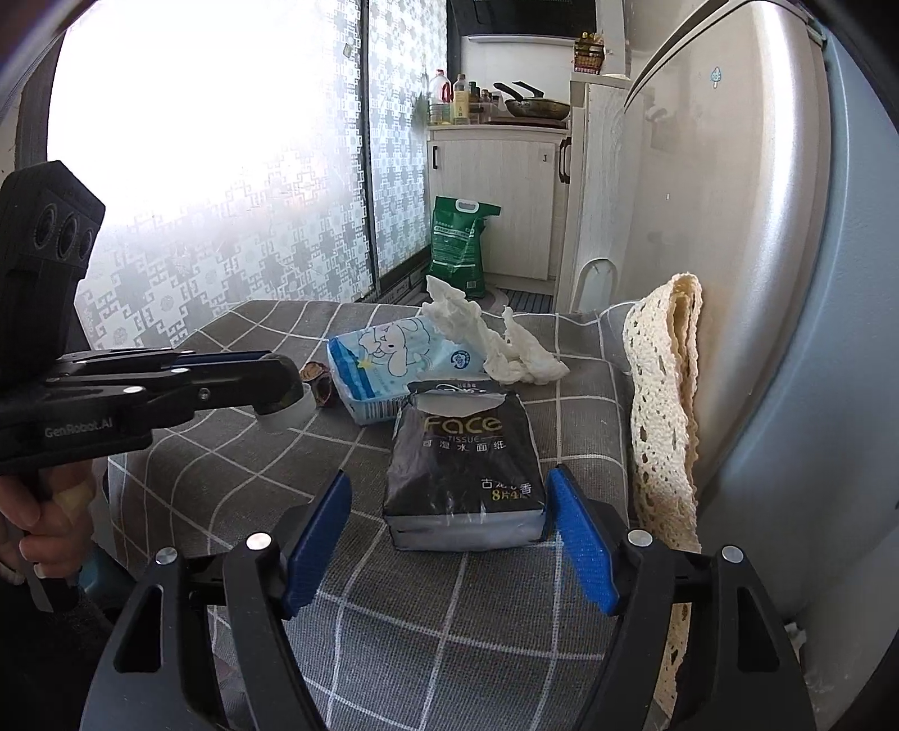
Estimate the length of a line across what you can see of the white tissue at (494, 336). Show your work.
True span ~ 8.3 cm
Opposite edges: (427, 277), (546, 383)
Span in pixels = sqrt((546 - 427)**2 + (383 - 277)**2) = 159 px
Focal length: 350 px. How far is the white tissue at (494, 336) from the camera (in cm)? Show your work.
Depth = focal length * true span / span in pixels = 350 * 8.3 / 159 = 18.3 cm
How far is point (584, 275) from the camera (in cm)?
50.9
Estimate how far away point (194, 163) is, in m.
0.398
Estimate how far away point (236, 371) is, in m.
0.114
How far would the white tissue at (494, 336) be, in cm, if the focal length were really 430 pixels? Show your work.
Depth = focal length * true span / span in pixels = 430 * 8.3 / 159 = 22.4 cm
